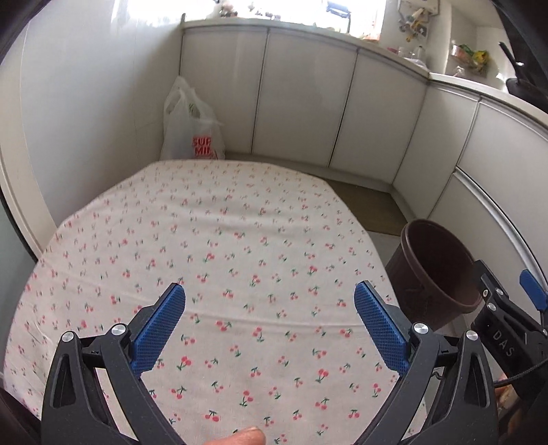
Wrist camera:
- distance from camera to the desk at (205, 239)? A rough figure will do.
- Approximately 318mm.
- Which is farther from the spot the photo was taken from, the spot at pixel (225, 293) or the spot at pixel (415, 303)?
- The spot at pixel (415, 303), by depth.
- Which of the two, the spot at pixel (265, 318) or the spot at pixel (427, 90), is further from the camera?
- The spot at pixel (427, 90), by depth.
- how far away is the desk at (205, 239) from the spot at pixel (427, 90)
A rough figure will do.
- Approximately 1171mm.
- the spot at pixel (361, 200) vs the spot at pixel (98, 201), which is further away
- The more distant is the spot at pixel (361, 200).
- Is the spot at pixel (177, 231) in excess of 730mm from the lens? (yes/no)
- No.
